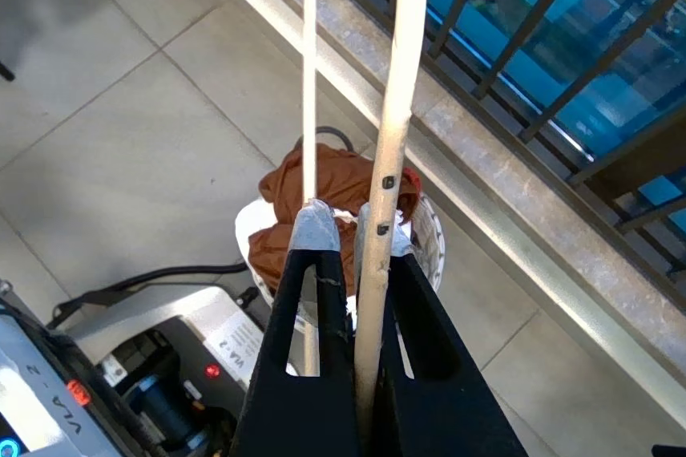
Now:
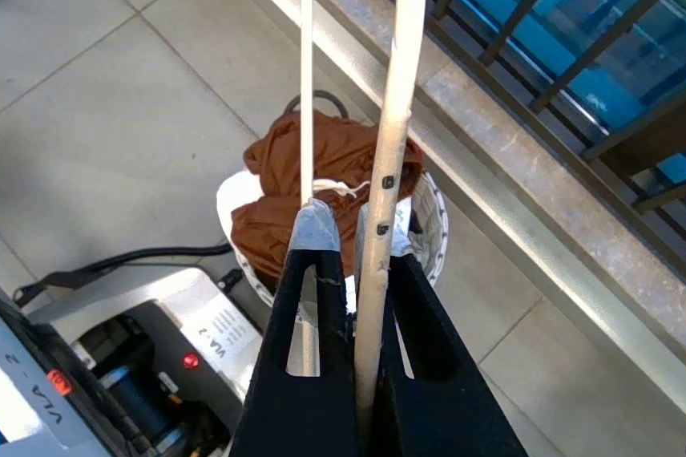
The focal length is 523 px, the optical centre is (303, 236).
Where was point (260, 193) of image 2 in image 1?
[274, 220]
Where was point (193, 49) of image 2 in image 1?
[211, 81]
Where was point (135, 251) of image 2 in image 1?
[159, 269]
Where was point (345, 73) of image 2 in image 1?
[349, 101]
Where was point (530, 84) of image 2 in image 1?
[521, 115]
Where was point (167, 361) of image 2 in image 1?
[191, 371]
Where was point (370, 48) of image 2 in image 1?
[373, 83]
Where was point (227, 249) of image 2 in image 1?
[244, 268]
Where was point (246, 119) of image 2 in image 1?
[260, 146]
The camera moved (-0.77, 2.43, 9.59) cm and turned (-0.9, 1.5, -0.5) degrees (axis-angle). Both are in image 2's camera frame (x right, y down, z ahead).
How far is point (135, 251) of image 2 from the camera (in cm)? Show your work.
Same point in image 1: (159, 269)
Lens distortion: small
Corrected for the turn = (159, 269) rotated by (0.9, -1.5, 0.5) degrees = (144, 260)
Parallax in x = 144 − 135 = 9 px, too small to triangulate
Depth by eye ≈ 117.8 cm
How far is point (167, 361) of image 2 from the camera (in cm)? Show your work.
Same point in image 1: (191, 371)
Lens distortion: small
Corrected for the turn = (191, 371) rotated by (0.9, -1.5, 0.5) degrees = (176, 362)
Parallax in x = 176 − 167 = 9 px, too small to triangulate
Depth by eye ≈ 90.5 cm
